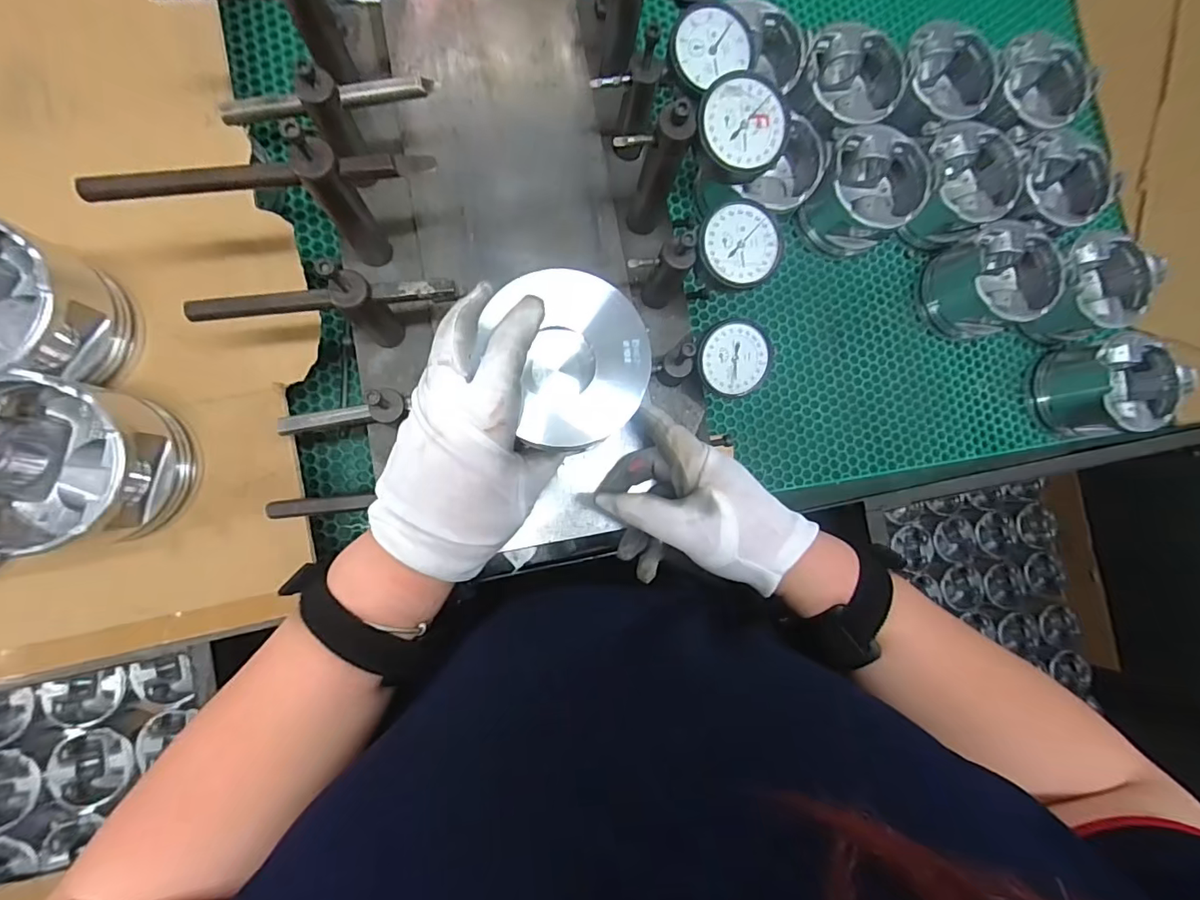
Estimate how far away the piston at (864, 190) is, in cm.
52.2
